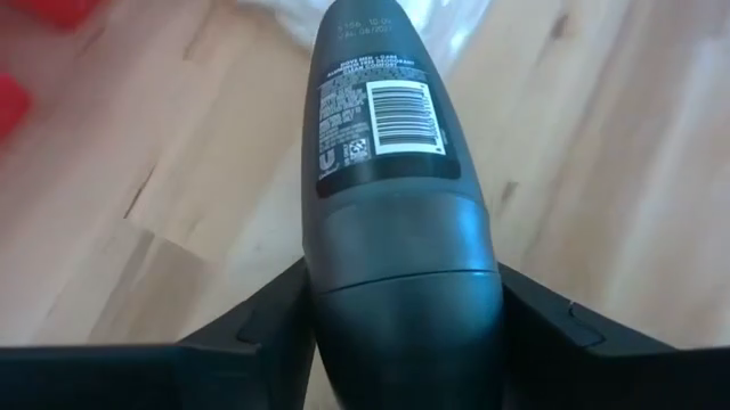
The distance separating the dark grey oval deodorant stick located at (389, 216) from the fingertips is 4 centimetres.
